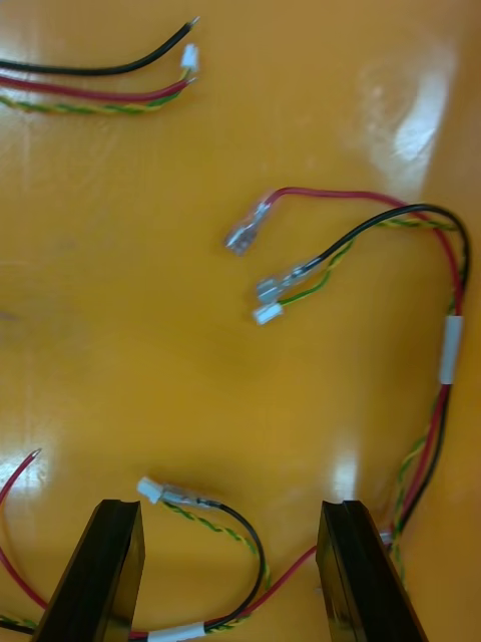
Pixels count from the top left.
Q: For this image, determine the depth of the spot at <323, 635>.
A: Roughly 16.5 cm
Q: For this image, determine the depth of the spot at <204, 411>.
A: Roughly 13.7 cm
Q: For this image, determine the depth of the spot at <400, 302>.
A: Roughly 13.0 cm
